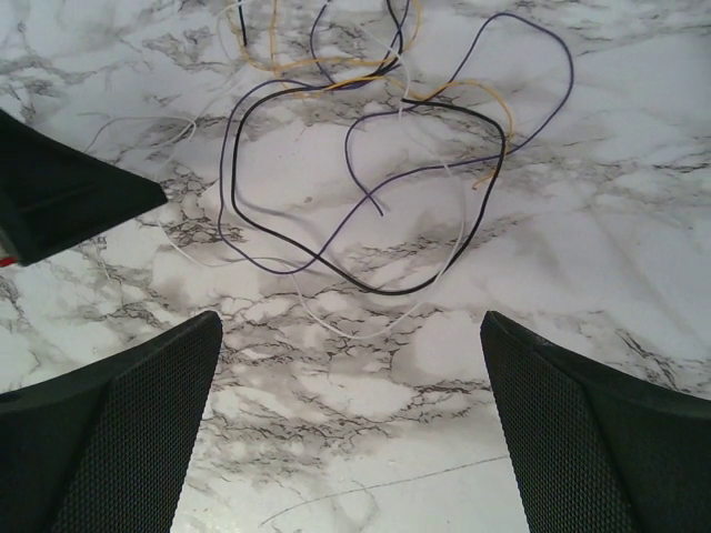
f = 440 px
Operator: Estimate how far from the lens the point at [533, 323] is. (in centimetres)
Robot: 27.0 centimetres
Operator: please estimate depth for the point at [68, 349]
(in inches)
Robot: 13.3 inches
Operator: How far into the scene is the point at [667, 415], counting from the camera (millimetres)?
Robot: 62 millimetres
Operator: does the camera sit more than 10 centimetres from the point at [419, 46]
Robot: yep
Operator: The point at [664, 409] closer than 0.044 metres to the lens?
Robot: nope
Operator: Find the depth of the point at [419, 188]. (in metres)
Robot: 0.304 metres
